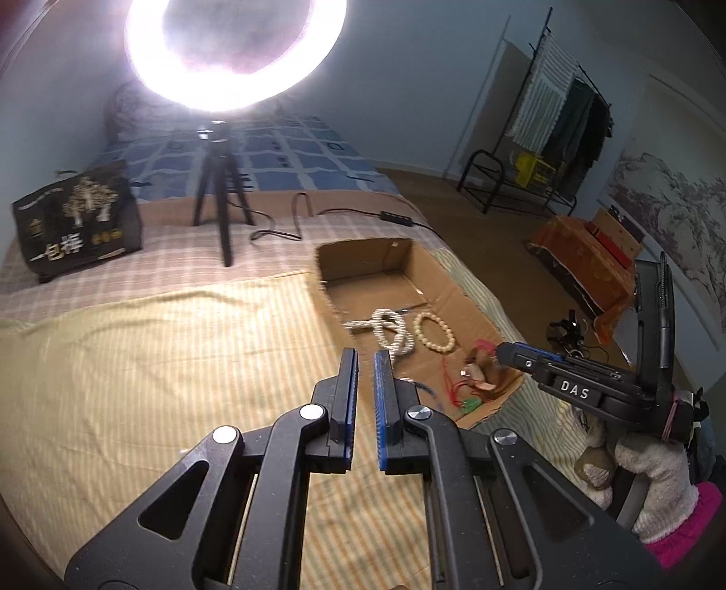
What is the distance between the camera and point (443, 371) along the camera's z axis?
12.57 inches

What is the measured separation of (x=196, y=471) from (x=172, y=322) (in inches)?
11.15

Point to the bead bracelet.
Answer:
[434, 334]

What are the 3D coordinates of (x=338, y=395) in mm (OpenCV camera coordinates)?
(-8, 36, 88)

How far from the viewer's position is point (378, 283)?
1.325ft

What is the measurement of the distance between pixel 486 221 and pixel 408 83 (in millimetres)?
1034

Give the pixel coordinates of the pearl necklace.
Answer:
(386, 329)

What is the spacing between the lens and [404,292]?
40.3 cm

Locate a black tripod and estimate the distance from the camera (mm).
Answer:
(223, 200), 336 mm

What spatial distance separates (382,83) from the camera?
1.38 meters

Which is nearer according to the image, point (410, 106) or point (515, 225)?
point (410, 106)

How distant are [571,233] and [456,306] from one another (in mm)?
1419

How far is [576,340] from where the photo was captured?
34.99 inches

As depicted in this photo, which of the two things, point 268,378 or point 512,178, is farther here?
point 512,178

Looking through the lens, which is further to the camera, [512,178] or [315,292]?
[512,178]

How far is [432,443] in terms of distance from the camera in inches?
2.54

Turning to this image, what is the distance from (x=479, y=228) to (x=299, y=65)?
4.874 feet

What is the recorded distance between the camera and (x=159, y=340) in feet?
0.82

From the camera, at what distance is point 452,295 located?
364 millimetres

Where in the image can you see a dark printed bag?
[77, 223]

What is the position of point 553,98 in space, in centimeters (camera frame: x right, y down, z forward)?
(136.0, -134.8, 130.7)
